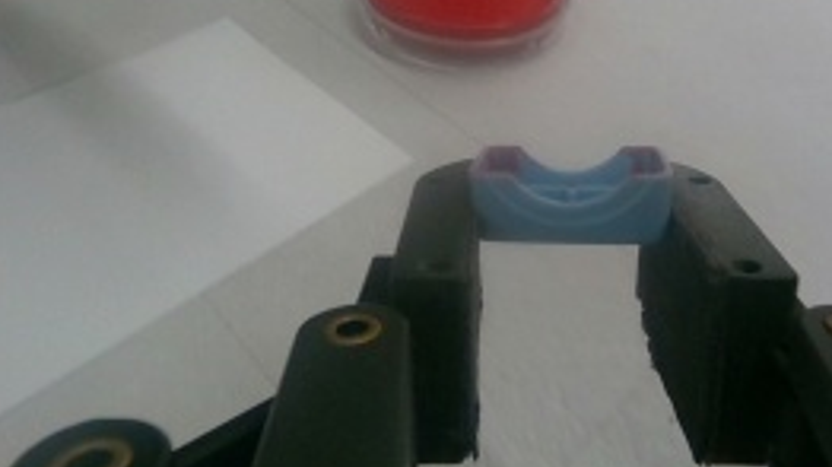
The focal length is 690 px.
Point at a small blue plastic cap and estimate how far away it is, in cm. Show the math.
Position in the image: (566, 195)
Edge pixels: (471, 195), (671, 195)
Size in pixels = 671 - 471 = 200 px
Real size ~ 2.3 cm
Distance = focal length * real size / size in pixels = 690 * 2.3 / 200 = 7.9 cm
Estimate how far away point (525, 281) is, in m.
0.180
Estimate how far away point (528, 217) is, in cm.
8.0
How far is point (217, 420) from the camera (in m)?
0.146
